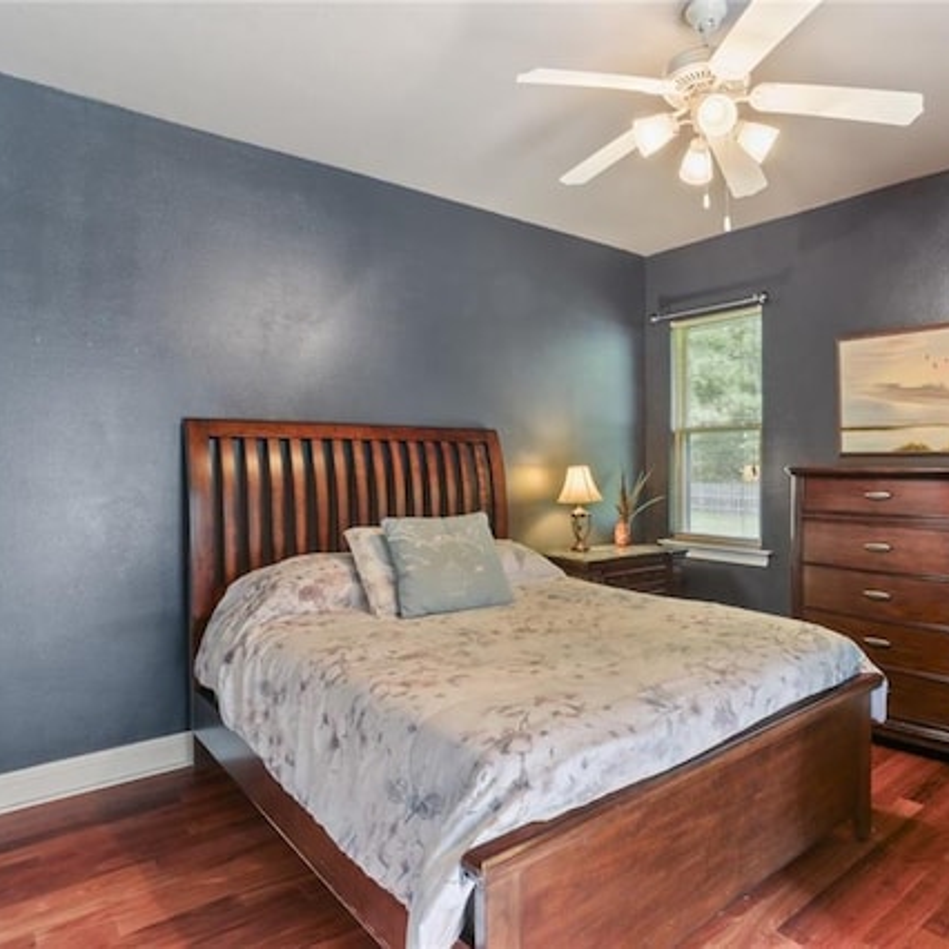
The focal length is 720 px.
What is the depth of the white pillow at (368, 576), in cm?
283.8
